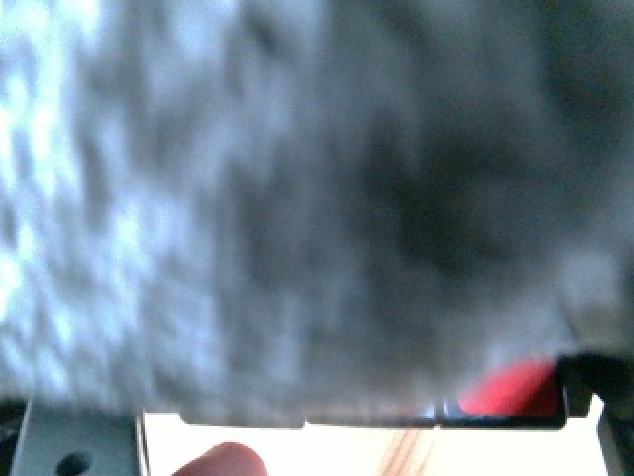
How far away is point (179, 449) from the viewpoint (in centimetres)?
13.4

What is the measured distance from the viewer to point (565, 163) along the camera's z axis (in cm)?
4.1

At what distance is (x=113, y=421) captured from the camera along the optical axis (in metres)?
0.063

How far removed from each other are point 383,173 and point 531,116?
1.4cm

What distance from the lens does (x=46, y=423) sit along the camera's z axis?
62 mm

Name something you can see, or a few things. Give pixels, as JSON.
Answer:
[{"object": "cloth", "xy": [282, 199]}]

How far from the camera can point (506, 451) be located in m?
0.123

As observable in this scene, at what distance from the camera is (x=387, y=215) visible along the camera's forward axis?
0.151 ft

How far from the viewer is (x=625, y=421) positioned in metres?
0.076

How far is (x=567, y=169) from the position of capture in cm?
4.1

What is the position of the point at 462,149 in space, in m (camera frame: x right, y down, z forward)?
(0.014, -0.008, 0.041)

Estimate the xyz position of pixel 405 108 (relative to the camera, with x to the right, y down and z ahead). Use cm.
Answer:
(0.8, -1.2, 4.1)
